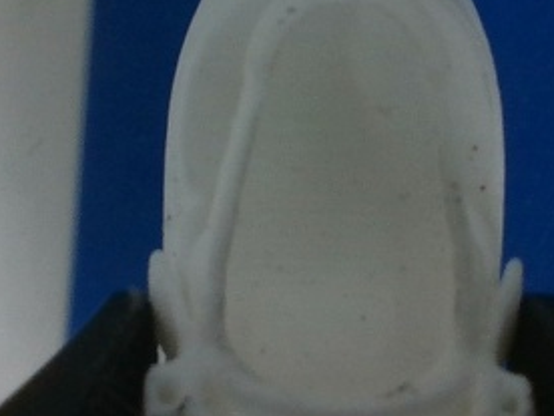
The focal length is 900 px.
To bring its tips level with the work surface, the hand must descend 4.4 cm.
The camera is 14.8 cm above the work surface.
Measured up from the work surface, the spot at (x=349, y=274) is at 4.2 cm.
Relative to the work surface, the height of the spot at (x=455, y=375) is 5.2 cm.
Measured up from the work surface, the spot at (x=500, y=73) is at 0.0 cm.
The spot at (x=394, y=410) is 6.0 cm above the work surface.
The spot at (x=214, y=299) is 4.9 cm above the work surface.
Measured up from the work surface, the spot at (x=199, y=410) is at 6.6 cm.
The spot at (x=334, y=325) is 4.5 cm above the work surface.
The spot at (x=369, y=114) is 3.1 cm above the work surface.
